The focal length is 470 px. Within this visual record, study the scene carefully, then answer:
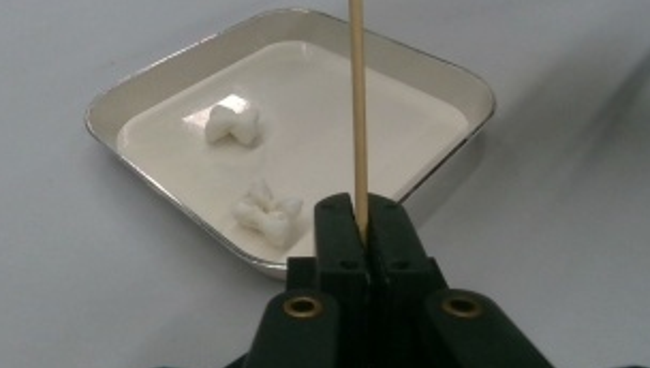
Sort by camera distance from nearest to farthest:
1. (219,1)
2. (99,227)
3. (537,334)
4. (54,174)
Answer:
1. (537,334)
2. (99,227)
3. (54,174)
4. (219,1)

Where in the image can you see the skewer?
(360, 88)

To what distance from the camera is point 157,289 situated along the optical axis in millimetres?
164

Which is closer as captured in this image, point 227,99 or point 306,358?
point 306,358

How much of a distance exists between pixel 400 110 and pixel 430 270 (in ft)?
0.560

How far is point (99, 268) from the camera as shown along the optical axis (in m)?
0.171

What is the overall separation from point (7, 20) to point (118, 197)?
0.688 ft

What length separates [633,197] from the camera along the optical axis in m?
0.199

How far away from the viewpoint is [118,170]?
209mm

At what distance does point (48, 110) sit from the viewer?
9.52 inches

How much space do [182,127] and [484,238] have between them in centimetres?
14.8

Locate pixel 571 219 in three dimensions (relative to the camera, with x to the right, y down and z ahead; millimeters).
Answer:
(100, 14, 191)

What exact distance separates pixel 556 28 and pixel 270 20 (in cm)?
18.4

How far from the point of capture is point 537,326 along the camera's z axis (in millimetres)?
156

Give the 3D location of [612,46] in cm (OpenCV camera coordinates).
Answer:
(17.5, -8.4, 29.1)

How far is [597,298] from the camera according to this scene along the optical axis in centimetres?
16.4

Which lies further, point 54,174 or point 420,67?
point 420,67

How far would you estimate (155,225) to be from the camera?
186mm
